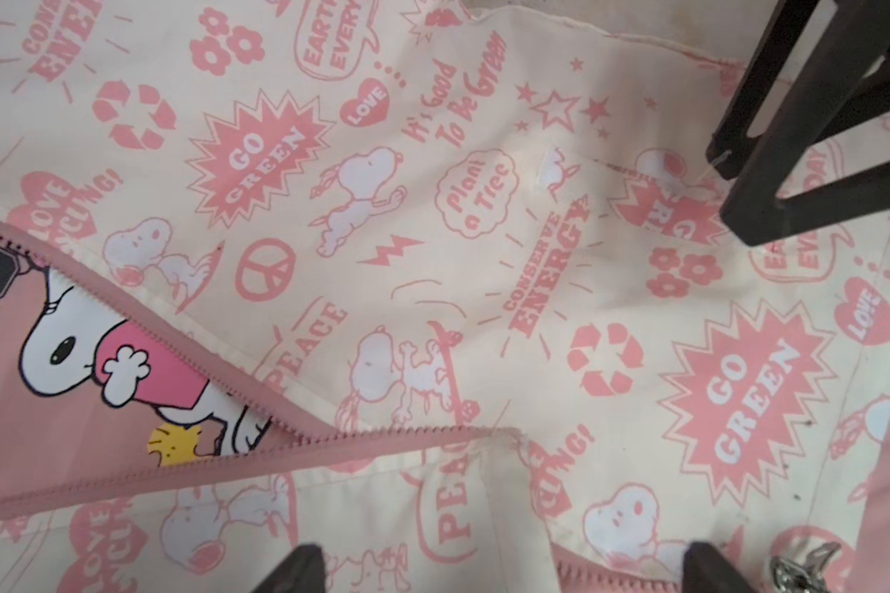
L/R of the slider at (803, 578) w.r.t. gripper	right
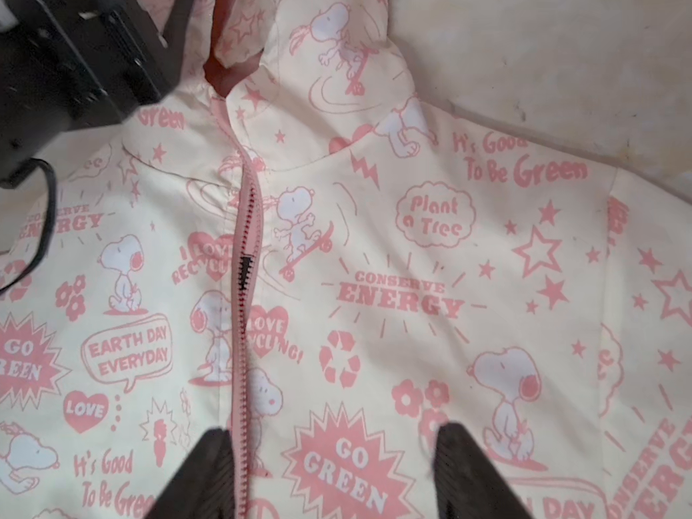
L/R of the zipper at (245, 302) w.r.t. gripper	left
